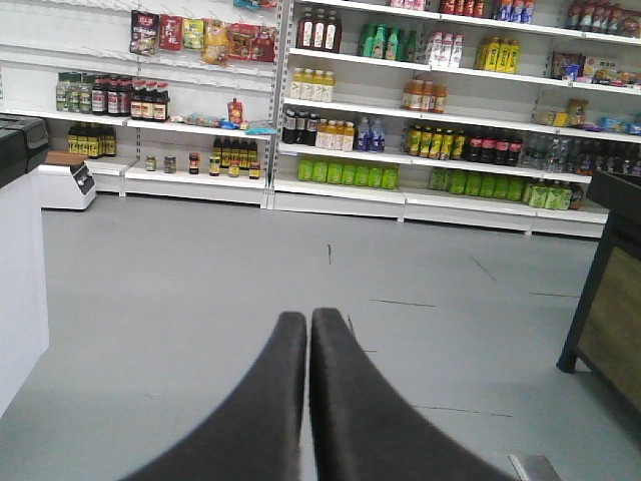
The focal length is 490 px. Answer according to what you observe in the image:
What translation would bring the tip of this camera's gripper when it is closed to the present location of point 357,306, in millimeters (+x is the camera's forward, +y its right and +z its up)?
(2019, 204, -346)

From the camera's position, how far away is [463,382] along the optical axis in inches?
67.52

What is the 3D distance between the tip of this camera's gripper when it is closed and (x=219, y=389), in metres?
1.509

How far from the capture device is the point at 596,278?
175.0 cm

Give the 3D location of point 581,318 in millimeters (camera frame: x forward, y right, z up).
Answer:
(1800, 977, -356)

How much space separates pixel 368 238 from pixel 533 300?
3.109ft

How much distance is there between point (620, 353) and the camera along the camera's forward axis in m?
1.593

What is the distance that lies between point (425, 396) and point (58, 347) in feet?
3.940

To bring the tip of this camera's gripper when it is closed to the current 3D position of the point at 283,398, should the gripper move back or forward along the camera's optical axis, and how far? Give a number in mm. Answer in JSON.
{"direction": "back", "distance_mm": 41}

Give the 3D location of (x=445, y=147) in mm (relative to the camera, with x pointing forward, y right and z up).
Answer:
(3319, 905, 477)

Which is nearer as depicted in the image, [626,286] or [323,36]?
[626,286]

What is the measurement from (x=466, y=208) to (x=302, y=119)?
1.242 metres

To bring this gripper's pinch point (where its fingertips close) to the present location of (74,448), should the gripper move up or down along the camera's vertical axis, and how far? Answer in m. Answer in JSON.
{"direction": "down", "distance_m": 0.543}

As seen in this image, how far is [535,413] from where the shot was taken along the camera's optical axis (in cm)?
160.5

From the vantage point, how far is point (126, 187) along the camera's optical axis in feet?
10.275

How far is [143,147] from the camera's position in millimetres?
3441

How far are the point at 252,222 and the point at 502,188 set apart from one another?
182.0cm

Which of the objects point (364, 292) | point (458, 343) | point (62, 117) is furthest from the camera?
point (62, 117)

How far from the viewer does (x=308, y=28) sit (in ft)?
9.846

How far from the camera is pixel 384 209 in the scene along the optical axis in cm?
330.7

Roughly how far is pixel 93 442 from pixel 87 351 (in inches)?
16.00

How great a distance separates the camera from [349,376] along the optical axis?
0.286ft

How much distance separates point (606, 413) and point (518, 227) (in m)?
1.902

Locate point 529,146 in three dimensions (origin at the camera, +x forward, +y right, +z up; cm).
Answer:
(356.6, 156.8, 51.8)

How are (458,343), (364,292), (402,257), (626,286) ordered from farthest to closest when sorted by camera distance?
(402,257) > (364,292) > (458,343) > (626,286)

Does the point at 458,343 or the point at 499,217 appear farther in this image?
the point at 499,217

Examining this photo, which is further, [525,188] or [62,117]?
[525,188]
